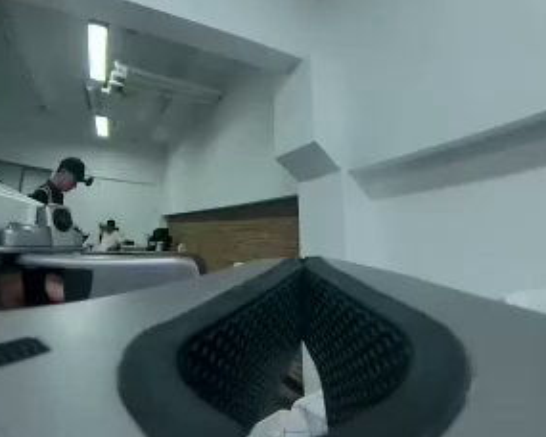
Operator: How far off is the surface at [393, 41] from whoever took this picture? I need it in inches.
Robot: 42.8
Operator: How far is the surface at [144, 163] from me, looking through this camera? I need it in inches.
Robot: 256.8
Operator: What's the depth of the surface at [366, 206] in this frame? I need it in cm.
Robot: 149.3
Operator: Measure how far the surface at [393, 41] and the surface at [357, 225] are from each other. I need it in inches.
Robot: 37.2
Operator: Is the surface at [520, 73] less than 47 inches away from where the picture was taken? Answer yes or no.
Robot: yes
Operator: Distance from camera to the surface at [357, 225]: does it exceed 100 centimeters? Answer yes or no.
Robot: yes
